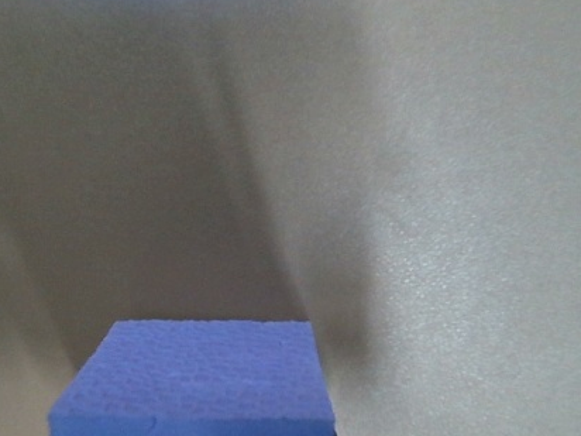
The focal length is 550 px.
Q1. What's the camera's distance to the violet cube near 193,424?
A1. 10.4 cm, roughly.

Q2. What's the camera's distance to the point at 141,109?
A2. 15.4 cm, roughly.

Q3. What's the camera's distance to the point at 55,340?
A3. 16.6 cm, roughly.

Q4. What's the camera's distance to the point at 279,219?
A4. 15.9 cm, roughly.

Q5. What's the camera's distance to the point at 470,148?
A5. 15.5 cm, roughly.

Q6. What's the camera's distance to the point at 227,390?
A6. 11.7 cm, roughly.

